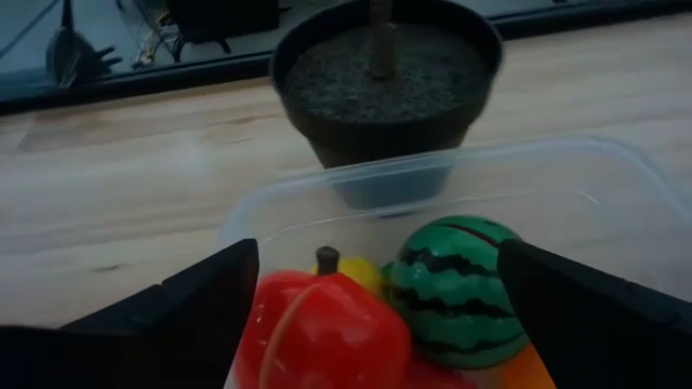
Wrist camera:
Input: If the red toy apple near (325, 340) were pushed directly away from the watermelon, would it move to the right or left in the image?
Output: left
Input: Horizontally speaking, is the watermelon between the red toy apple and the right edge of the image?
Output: yes
